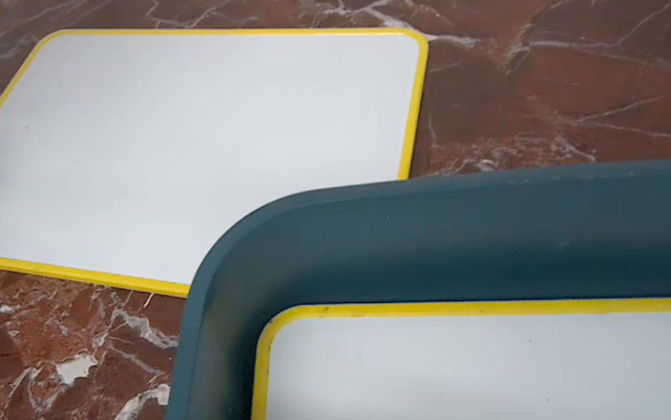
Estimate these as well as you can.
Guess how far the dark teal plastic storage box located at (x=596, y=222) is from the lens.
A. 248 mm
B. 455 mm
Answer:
A.
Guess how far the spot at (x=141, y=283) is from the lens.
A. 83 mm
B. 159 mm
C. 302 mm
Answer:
C.
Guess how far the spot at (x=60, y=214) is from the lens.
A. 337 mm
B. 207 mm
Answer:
A.
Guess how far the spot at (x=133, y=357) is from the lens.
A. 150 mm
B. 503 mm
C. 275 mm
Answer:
C.
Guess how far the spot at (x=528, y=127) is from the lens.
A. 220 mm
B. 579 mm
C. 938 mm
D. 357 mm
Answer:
D.
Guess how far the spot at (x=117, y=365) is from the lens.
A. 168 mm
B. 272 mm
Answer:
B.
